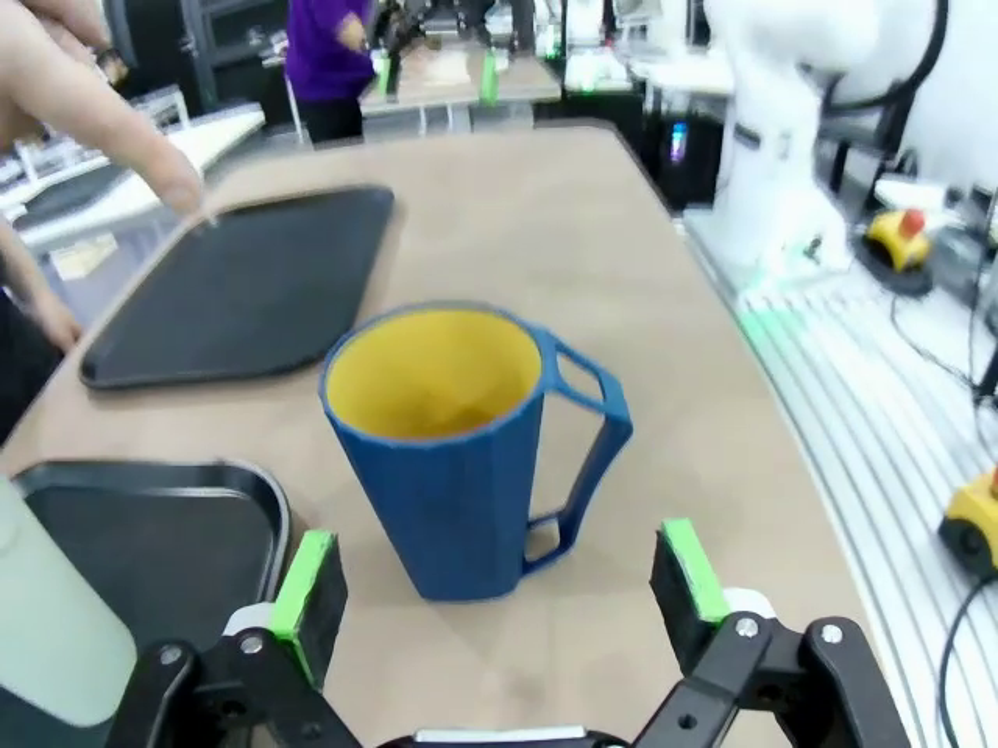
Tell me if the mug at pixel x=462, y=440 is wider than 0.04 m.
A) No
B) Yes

B

